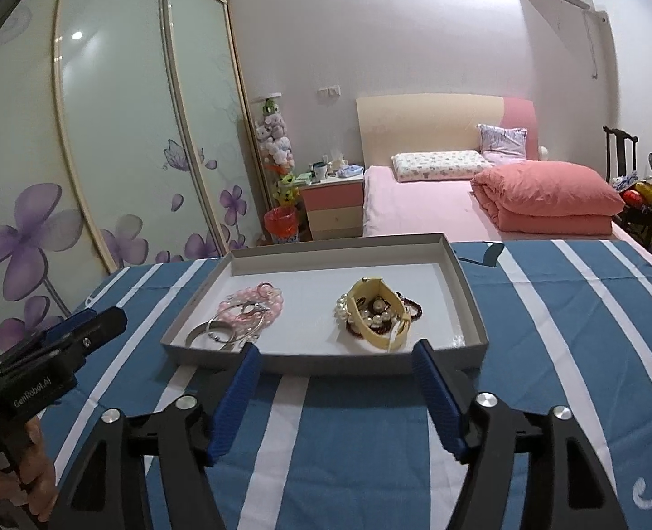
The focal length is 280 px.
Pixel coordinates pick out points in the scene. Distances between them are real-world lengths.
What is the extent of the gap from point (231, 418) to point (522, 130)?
244.9 cm

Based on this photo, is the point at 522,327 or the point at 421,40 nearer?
the point at 522,327

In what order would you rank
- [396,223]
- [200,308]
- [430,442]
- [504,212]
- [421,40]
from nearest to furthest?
1. [430,442]
2. [200,308]
3. [504,212]
4. [396,223]
5. [421,40]

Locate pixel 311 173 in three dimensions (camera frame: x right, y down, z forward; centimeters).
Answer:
(-11.1, -70.6, 207.8)

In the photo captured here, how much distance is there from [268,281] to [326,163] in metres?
1.921

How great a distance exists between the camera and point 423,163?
1.653m

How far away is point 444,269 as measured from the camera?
339mm

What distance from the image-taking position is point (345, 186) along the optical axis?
190.4 centimetres

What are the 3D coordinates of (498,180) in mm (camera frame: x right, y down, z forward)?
(730, -367, 988)

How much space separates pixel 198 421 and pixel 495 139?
2.259 m

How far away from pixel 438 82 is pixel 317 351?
221.2cm

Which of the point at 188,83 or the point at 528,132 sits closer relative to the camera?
the point at 188,83

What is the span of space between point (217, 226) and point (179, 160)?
481 millimetres

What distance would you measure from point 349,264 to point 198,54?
1891 millimetres

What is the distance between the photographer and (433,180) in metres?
1.615

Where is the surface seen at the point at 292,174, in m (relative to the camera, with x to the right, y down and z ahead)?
(-0.270, -0.708, 2.111)

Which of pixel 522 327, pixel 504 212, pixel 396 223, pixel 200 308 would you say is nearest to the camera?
pixel 522 327

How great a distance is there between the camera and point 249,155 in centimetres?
209.5

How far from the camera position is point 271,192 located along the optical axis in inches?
87.94

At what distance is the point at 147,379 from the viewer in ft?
0.851

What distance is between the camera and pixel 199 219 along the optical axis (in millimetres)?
1512

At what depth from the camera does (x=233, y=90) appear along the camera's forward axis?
179.6 cm
